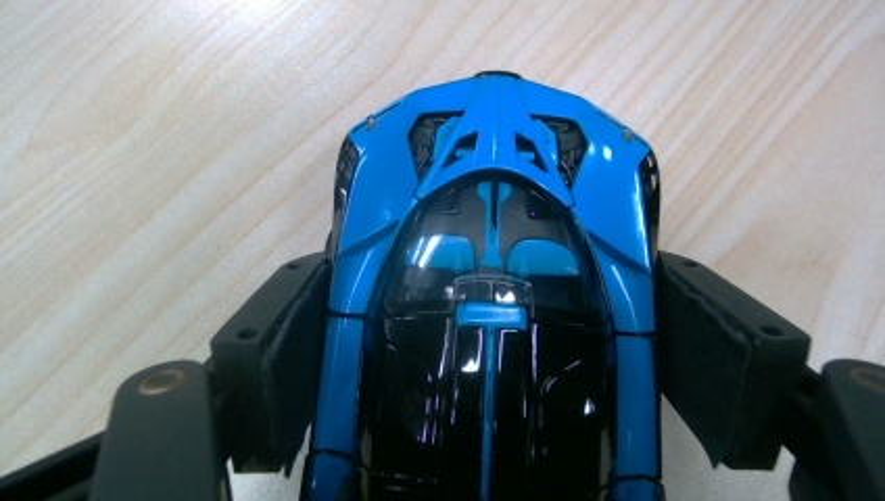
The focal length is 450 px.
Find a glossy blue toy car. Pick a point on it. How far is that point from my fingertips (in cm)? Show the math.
Where the fingertips would meet: at (481, 281), depth ≈ 11.4 cm
Glossy blue toy car: at (489, 385), depth ≈ 7.3 cm
Forward = object depth - fingertip depth = 7.3 - 11.4 = -4.1 cm
Right of the fingertips ≈ -0.2 cm
Down from the fingertips ≈ 1.4 cm
Straight-line distance = √(forward² + right² + down²) = √((-4.1)² + (-0.2)² + 1.4²) = 4.3 cm
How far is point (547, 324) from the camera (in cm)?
7.6
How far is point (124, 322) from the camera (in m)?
0.11
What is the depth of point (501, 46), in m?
0.13
